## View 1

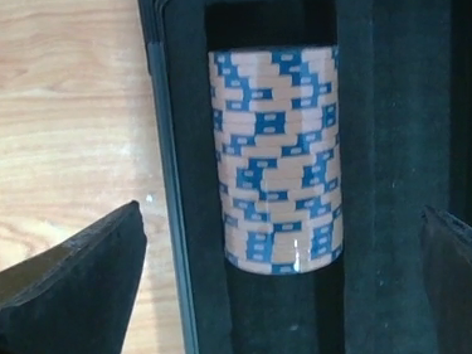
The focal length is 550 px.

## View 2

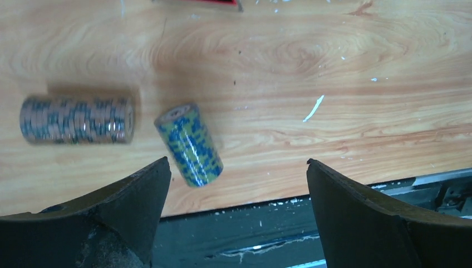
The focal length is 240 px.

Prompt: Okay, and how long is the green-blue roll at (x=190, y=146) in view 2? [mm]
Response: 73 mm.

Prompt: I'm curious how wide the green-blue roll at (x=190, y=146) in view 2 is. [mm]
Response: 36 mm.

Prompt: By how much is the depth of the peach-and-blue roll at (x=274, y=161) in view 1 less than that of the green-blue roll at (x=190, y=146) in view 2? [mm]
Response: 38 mm.

